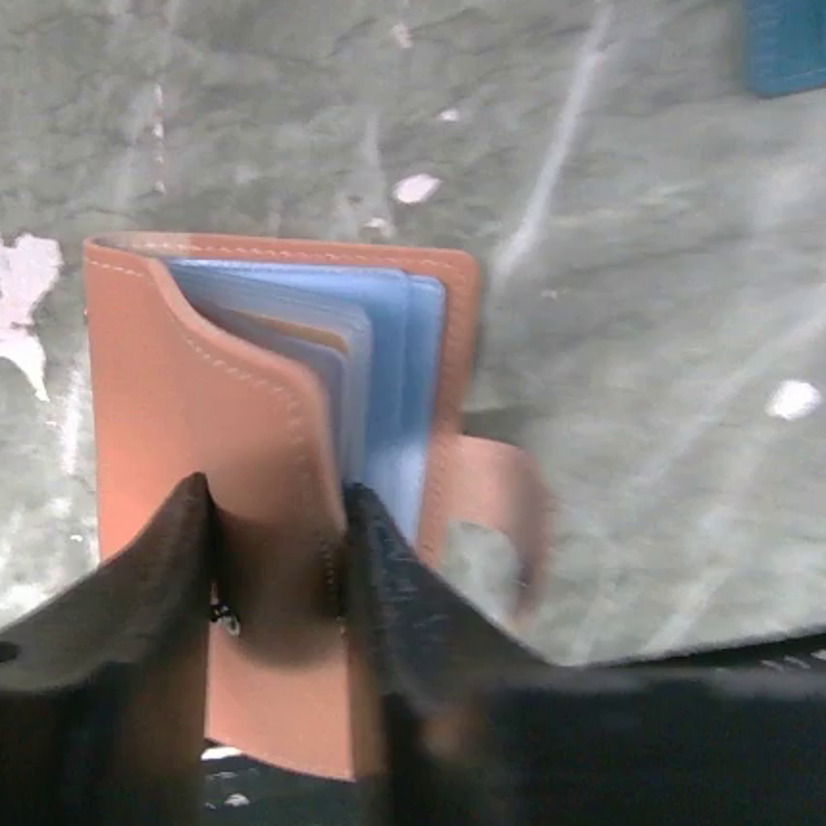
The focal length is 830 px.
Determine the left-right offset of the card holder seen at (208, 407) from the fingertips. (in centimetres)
1.1 centimetres to the left.

